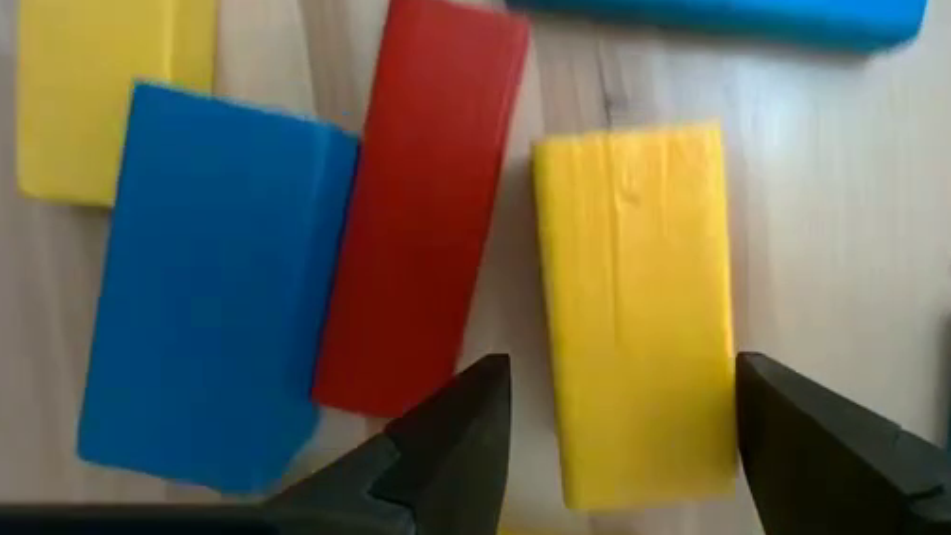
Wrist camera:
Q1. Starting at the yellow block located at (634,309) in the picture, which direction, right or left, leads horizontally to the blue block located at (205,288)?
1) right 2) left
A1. 2

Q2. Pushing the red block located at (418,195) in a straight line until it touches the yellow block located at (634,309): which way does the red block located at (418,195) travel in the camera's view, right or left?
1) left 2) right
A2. 2

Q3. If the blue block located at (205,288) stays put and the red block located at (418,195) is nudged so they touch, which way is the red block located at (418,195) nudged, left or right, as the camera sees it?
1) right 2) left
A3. 2

